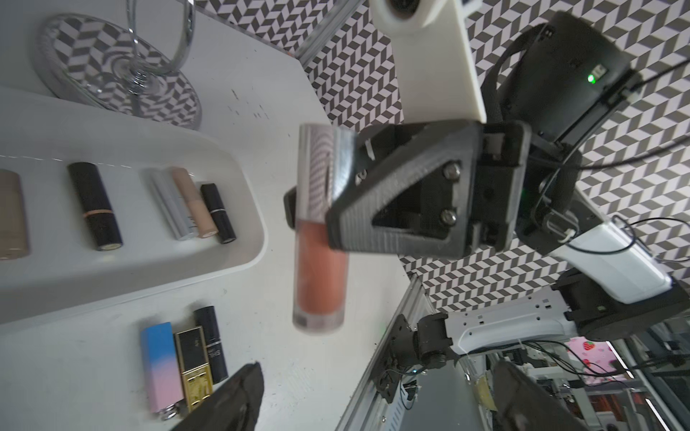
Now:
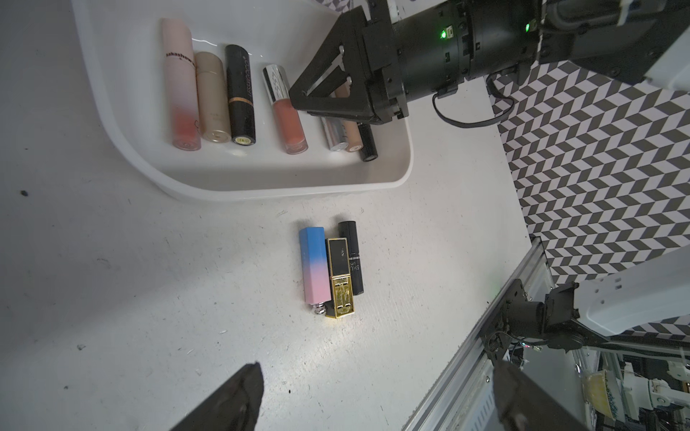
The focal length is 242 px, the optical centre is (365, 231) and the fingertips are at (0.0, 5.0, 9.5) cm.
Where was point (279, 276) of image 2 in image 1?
[111, 391]
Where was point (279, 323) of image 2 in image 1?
out of view
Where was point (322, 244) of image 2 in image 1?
[169, 341]
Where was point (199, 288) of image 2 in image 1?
out of view
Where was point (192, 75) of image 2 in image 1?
out of view
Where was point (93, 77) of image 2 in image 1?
out of view
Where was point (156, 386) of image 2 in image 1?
out of view
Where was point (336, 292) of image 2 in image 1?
[190, 387]
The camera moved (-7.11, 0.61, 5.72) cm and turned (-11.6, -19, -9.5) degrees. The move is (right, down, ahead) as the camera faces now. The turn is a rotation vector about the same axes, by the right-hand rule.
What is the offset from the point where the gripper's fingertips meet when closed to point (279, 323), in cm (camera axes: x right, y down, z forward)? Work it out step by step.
Same point in image 1: out of view, so can't triangulate
Depth ≈ 23.0 cm
Right of the camera ≈ -8.3 cm
Down from the camera ≈ 8.2 cm
Offset = (right, down, depth) - fingertips = (-8.3, 8.2, 23.0) - (0.0, 5.0, 9.5) = (-8.3, 3.2, 13.5) cm
Between the fingers? no
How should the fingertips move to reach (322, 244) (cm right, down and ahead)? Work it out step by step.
Same point in image 1: (169, 341)
Lens distortion: small
Corrected for the turn = (169, 341) rotated by (11.6, 19, 9.5) degrees = (275, 252)
Disparity in x = 275 - 322 = -47 px
Pixels from centre = 275 - 365 = -90 px
Depth = (focal length * move right - pixels from centre * move ahead) / disparity = (242 * (-7.11) - (-90) * 5.72) / (-47) = (-1720.62 - (-514.8)) / (-47) = -1205.82 / (-47) = 25.7 cm
Right of the camera = (x - centre x) * depth / focal length = (322 - 365) * 25.7 / 242 = -4.6 cm
Down from the camera = (y - centre y) * depth / focal length = (244 - 231) * 25.7 / 242 = 1.4 cm
Offset = (right, down, depth) - fingertips = (-4.6, 1.4, 25.7) - (0.0, 5.0, 9.5) = (-4.6, -3.6, 16.2) cm
Between the fingers? no
